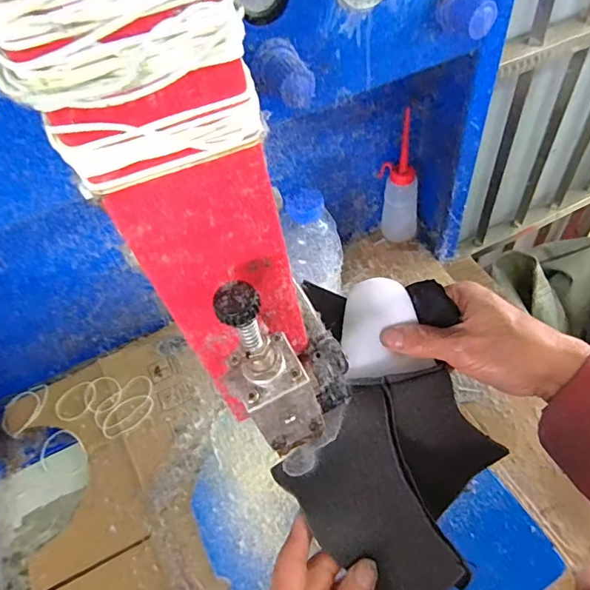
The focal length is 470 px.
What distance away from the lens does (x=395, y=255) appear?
2.216ft

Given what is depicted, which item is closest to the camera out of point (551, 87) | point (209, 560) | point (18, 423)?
point (209, 560)

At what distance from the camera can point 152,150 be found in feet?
0.50

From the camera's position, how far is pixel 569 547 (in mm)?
429

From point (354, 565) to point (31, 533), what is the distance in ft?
1.33

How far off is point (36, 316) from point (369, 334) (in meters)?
0.41

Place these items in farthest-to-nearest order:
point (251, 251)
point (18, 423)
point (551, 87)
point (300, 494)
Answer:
1. point (551, 87)
2. point (18, 423)
3. point (300, 494)
4. point (251, 251)

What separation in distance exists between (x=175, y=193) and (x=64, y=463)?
0.52 meters

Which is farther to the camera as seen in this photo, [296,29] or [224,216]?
[296,29]

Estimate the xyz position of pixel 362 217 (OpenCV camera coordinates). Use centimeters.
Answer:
(10.0, -11.2, 68.0)

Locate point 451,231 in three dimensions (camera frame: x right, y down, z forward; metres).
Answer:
(0.215, -0.086, 0.627)

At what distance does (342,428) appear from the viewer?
34.0cm

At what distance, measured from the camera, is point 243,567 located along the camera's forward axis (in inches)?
18.00

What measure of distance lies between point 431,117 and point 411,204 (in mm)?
116

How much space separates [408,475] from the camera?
0.31 metres

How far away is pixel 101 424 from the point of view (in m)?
0.57

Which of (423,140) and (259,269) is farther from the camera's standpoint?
(423,140)

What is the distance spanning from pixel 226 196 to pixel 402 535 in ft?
0.83

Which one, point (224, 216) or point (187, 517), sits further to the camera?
point (187, 517)

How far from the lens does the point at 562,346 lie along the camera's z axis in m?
0.29

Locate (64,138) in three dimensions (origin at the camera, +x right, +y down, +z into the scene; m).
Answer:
(-0.066, -0.045, 0.143)

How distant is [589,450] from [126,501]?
464 mm

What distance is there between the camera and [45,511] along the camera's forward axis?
53.7 centimetres
